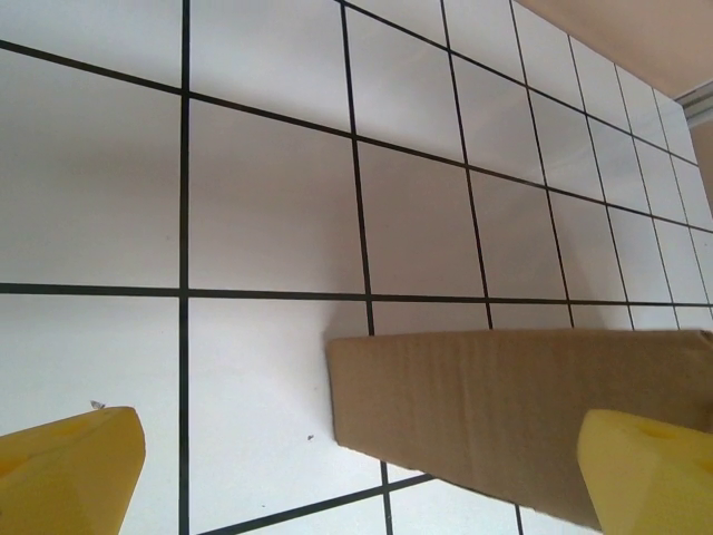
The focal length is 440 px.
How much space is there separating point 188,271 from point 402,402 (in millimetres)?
110

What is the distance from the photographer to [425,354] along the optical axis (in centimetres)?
16.8

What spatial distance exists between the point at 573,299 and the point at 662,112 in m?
0.40

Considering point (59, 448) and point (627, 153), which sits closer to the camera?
point (59, 448)

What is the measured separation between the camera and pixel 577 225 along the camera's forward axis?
394mm

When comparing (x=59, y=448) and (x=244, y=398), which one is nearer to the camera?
(x=59, y=448)

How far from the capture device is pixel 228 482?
186 mm

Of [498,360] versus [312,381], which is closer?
[498,360]

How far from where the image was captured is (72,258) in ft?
0.57

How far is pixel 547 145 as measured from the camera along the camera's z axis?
398 mm

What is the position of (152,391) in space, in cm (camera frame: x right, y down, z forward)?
(-8.2, 4.9, 17.8)

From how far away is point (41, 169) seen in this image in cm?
17.5

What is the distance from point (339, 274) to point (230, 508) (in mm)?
122

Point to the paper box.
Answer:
(490, 407)

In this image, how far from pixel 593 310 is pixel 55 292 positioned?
383 mm

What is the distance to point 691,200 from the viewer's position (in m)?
0.57

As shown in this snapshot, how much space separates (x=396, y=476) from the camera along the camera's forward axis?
23.2 centimetres

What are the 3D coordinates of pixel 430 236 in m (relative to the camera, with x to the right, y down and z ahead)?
(0.050, -0.022, 0.287)
